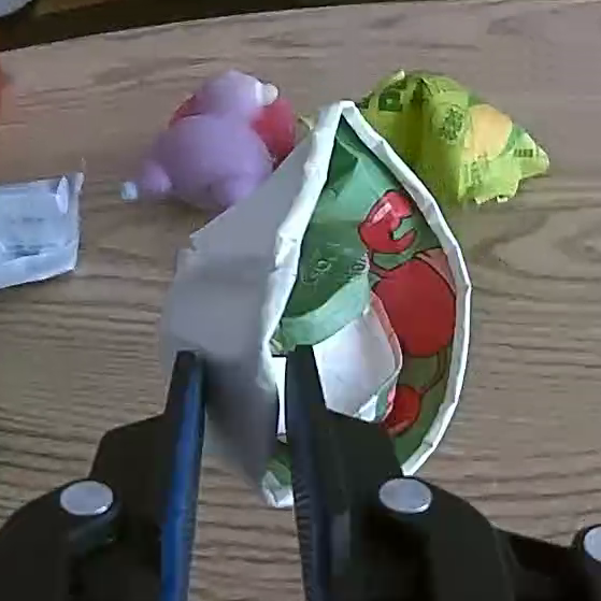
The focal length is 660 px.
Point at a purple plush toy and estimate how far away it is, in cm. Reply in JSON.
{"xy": [219, 146], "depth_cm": 27.4}
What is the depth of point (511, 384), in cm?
20.4
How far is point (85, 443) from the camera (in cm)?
22.2
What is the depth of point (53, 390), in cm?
24.2
